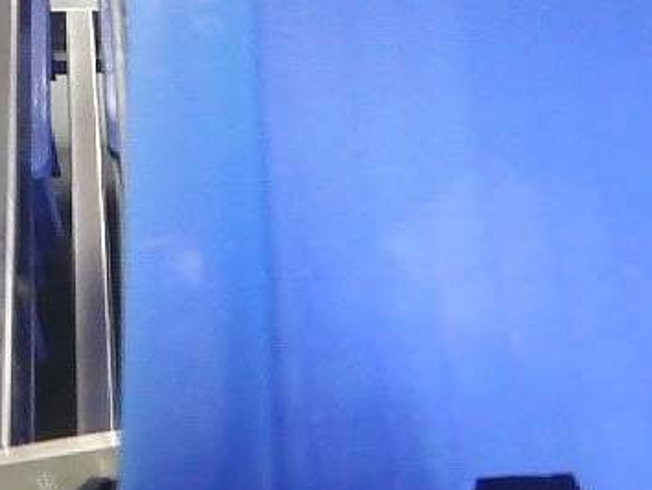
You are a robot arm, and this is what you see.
Query: what is distance of the spot at pixel column 172, row 431 to the camera
Result: Estimated at 92 millimeters.
Query: Based on this photo, what's the distance between the spot at pixel column 315, row 26 and the spot at pixel column 207, row 308?
Result: Estimated: 221 millimeters.
Query: What's the distance to the spot at pixel column 207, row 308 from the camera position?
Result: 100 millimeters or so.
Query: Looking at this photo, what's the depth of the spot at pixel column 540, row 455?
Result: It's about 257 millimeters away.
Query: Tell me the distance between the spot at pixel column 540, row 455 and the spot at pixel column 172, row 431.
Result: Just about 187 millimeters.
